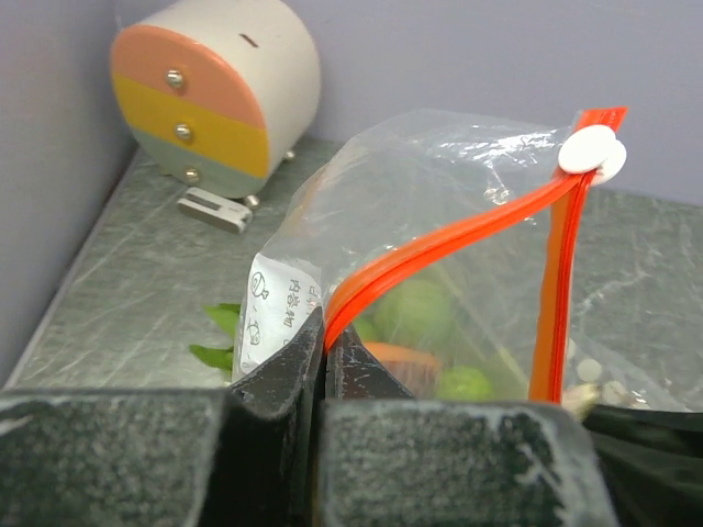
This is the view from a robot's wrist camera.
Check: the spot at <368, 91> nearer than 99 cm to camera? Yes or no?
yes
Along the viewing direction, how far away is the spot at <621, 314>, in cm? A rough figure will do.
66 cm
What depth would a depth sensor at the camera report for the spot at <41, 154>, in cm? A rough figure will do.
51 cm
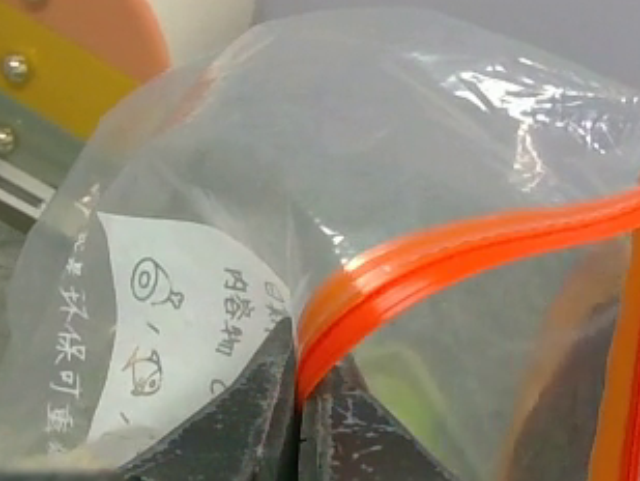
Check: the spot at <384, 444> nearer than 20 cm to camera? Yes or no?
yes
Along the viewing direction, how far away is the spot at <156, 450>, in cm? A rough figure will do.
9 cm
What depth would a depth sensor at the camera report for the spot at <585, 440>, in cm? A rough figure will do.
17 cm
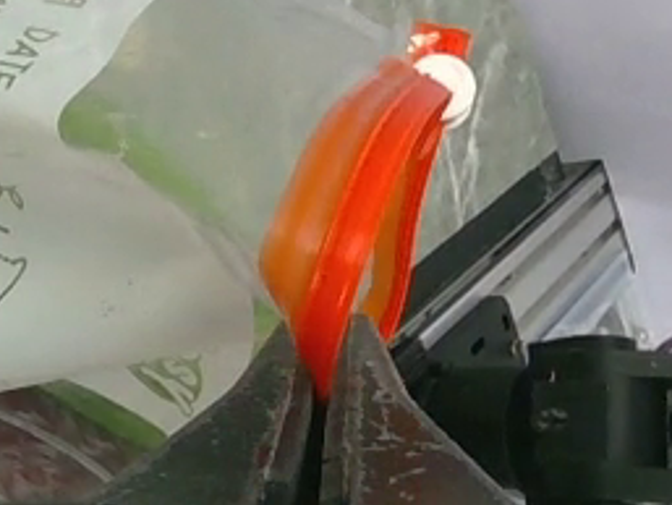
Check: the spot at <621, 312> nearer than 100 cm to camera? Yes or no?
yes
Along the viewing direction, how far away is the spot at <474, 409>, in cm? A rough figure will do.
51 cm
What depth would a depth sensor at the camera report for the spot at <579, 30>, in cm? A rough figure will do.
73 cm
